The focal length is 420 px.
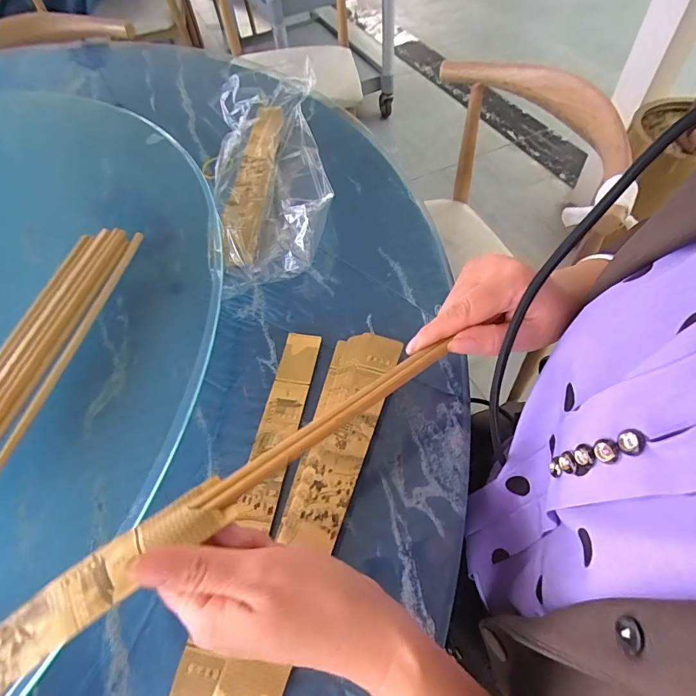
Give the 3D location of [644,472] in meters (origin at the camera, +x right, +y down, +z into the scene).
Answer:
(0.134, 0.056, 0.192)

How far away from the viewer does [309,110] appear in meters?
0.604

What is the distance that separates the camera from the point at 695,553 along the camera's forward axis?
15.3cm

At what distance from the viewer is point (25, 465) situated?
323 mm

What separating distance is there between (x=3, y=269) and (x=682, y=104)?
5.369 ft

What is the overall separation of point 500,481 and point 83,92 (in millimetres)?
869

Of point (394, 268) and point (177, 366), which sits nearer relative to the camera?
point (177, 366)

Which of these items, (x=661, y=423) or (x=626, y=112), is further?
(x=626, y=112)

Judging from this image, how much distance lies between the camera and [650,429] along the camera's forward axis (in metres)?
0.195

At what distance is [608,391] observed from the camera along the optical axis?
20.7 centimetres

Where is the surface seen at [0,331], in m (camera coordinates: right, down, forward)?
(-0.323, -0.015, 0.392)

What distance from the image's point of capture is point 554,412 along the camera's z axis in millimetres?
270

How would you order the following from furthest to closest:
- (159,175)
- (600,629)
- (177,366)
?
(159,175) → (177,366) → (600,629)

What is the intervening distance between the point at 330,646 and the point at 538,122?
88.52 inches

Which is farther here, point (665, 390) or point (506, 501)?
point (506, 501)

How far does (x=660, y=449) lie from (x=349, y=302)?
0.904 ft

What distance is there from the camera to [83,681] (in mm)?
262

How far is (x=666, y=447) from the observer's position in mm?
186

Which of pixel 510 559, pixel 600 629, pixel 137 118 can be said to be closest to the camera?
pixel 600 629

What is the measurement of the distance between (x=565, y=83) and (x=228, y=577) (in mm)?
822

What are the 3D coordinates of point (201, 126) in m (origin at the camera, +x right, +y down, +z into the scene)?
(-0.209, -0.316, 0.602)

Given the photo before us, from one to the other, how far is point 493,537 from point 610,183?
489 mm

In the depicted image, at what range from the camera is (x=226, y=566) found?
0.192 m
